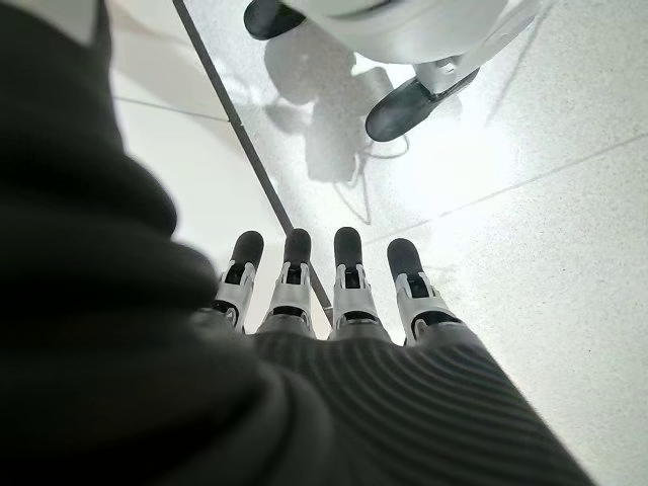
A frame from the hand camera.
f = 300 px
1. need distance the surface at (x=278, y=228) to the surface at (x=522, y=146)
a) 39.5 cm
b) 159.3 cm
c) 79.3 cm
a
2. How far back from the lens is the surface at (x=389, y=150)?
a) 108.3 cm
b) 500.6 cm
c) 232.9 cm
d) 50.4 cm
d
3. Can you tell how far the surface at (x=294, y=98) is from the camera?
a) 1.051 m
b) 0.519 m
b
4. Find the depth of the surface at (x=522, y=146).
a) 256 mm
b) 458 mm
b
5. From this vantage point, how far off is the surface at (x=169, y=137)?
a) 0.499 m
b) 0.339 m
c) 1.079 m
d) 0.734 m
b
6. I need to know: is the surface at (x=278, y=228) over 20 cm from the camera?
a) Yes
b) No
a
